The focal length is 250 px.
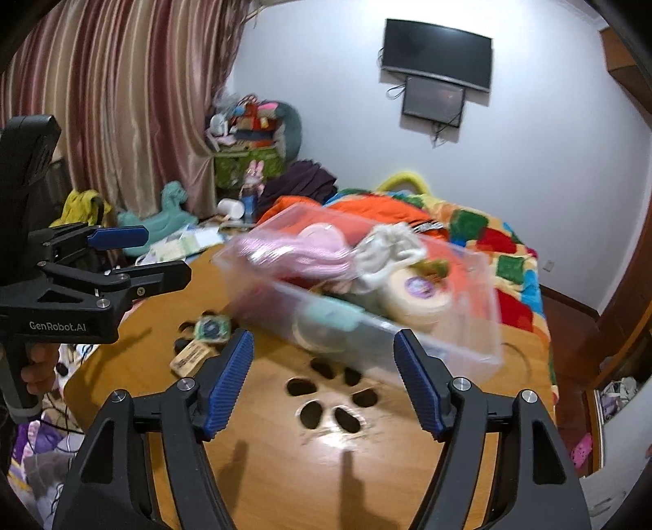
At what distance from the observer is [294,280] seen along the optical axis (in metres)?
0.22

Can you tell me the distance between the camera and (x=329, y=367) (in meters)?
0.22

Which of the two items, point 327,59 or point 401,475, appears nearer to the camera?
point 401,475

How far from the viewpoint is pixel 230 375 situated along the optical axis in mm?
85

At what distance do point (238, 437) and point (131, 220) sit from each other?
1732 mm

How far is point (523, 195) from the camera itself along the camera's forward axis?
1277 millimetres

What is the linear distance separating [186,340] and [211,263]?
0.14 m

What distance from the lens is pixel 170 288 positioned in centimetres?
13.7

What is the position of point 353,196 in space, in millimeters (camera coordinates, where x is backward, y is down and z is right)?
(-1010, -307, 133)

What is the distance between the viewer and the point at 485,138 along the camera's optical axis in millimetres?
1231

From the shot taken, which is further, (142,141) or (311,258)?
(142,141)

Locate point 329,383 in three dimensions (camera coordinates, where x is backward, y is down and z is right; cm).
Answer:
(-20.6, 9.9, 0.7)

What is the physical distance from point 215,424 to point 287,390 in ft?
0.47

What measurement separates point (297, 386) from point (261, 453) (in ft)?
0.23

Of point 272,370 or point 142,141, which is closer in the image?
point 272,370

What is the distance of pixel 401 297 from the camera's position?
204 mm

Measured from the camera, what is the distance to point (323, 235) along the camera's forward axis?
297 mm

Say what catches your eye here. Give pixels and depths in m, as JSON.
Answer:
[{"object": "bin", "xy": [469, 355], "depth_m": 0.144}, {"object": "colourful quilt", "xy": [489, 241], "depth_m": 0.723}]
